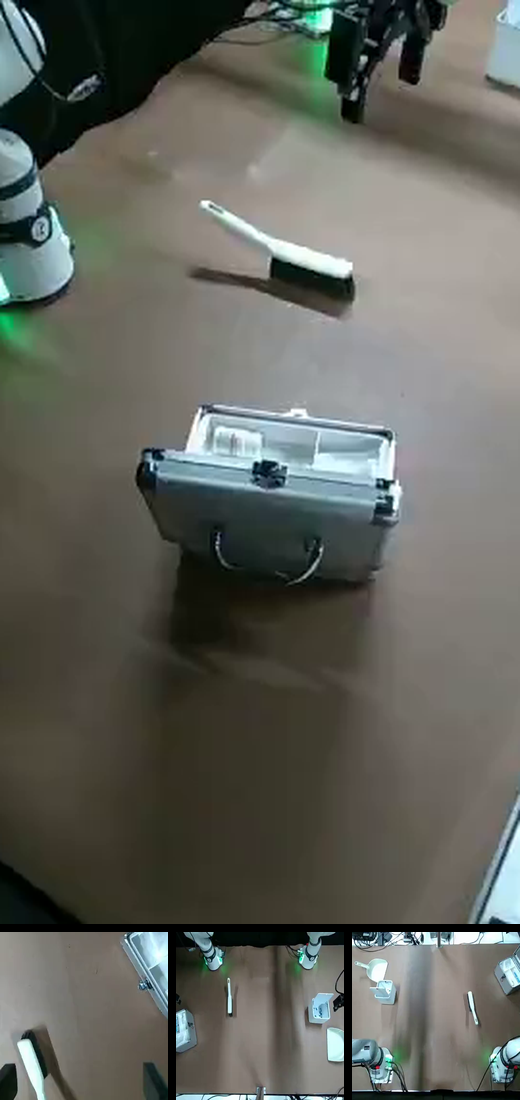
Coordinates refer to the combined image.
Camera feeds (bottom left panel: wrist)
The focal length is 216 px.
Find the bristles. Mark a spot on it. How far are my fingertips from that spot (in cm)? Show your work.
Where the fingertips would meet: at (81, 1065), depth ≈ 15.6 cm
Bristles: at (40, 1058), depth ≈ 62.0 cm
Forward = object depth - fingertip depth = 62.0 - 15.6 = 46.4 cm
Right of the fingertips ≈ -14.5 cm
Down from the fingertips ≈ 14.2 cm
Total distance = √(forward² + right² + down²) = √(46.4² + (-14.5)² + 14.2²) = 50.6 cm
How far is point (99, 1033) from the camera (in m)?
0.624
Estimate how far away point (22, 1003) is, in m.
0.615
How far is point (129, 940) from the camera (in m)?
0.473
